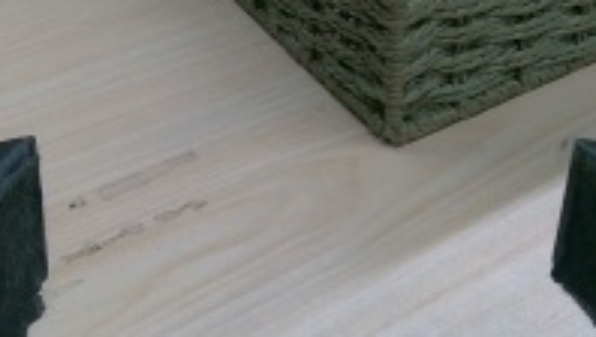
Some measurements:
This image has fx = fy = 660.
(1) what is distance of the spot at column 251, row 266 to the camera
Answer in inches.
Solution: 8.4 in
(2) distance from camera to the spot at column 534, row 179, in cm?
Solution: 23.3 cm
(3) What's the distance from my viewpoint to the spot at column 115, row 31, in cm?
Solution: 32.8 cm
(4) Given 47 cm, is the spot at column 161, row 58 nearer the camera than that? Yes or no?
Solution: Yes
